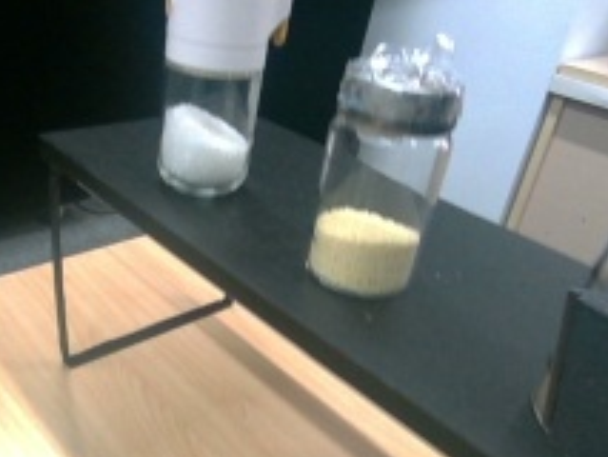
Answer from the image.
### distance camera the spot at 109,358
563 mm

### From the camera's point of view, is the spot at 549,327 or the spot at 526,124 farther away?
the spot at 526,124

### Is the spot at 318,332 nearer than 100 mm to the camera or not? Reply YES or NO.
NO

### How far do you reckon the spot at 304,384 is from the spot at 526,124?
1362 mm

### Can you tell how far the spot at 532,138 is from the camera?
1745 mm

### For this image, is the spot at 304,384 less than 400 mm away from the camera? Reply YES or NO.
NO

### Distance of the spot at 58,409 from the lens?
492 mm

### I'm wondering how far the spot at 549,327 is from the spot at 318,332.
114 mm

